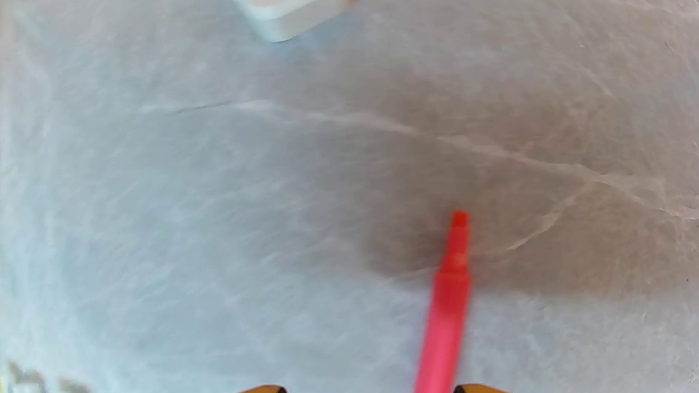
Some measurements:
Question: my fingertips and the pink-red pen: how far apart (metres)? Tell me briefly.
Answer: The pink-red pen is located 0.073 m from the end effector's fingertips.

